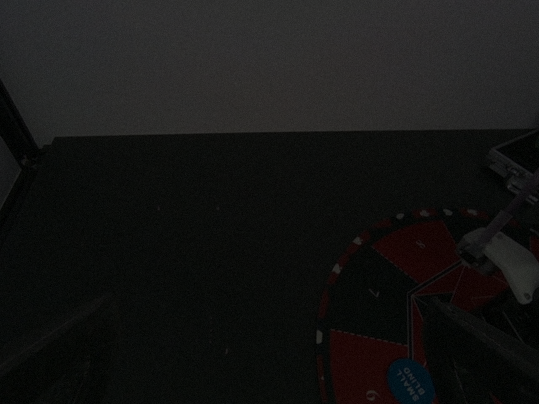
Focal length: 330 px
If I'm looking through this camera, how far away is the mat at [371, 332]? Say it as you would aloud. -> thirty-seven centimetres
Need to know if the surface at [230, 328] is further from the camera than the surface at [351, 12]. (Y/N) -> N
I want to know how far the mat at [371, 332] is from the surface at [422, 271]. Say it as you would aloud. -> twelve centimetres
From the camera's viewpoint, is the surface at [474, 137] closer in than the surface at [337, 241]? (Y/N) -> N
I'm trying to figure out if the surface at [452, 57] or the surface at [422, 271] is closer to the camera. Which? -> the surface at [422, 271]
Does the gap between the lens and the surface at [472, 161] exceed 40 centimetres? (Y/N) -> Y
